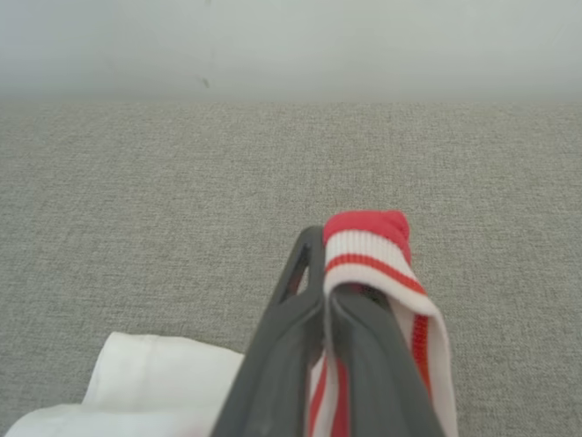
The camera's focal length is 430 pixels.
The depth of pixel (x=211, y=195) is 22.0 cm.
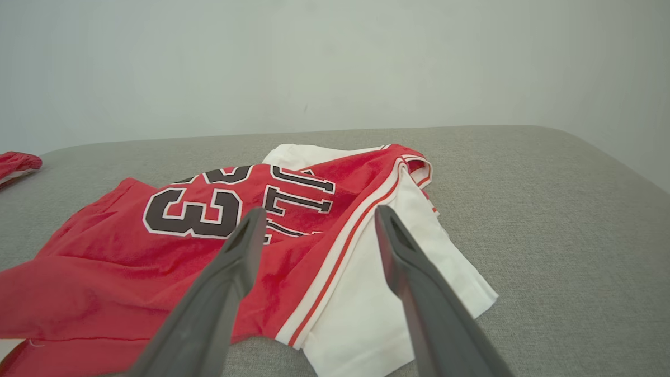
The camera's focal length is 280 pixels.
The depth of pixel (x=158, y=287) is 20.2 cm.
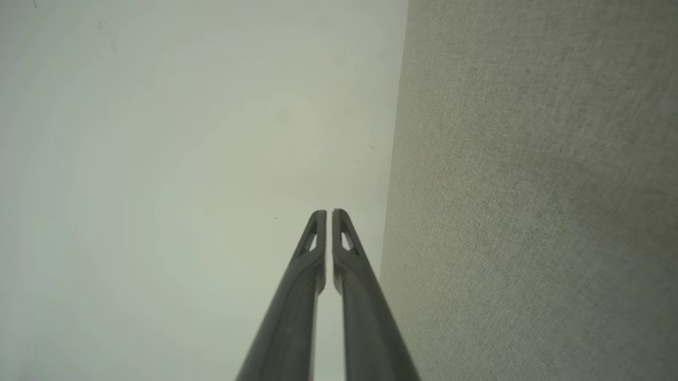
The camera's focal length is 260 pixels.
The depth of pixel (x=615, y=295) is 10.9 cm.
